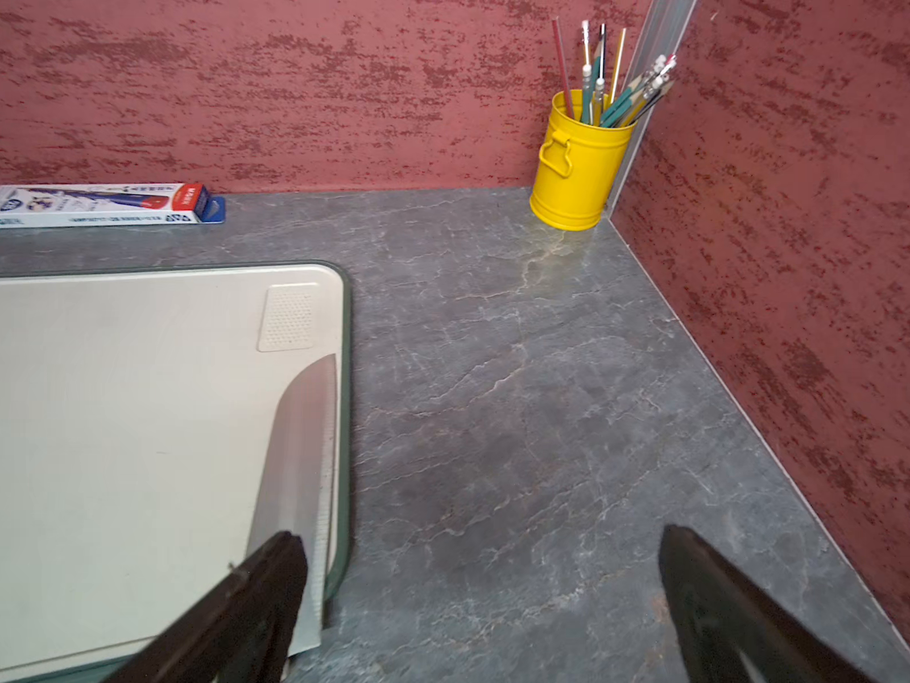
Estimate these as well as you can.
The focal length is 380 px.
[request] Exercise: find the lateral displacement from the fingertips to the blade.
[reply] Roughly 0.120 metres to the left for the blade.
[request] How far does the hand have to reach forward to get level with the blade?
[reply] About 0.121 metres.
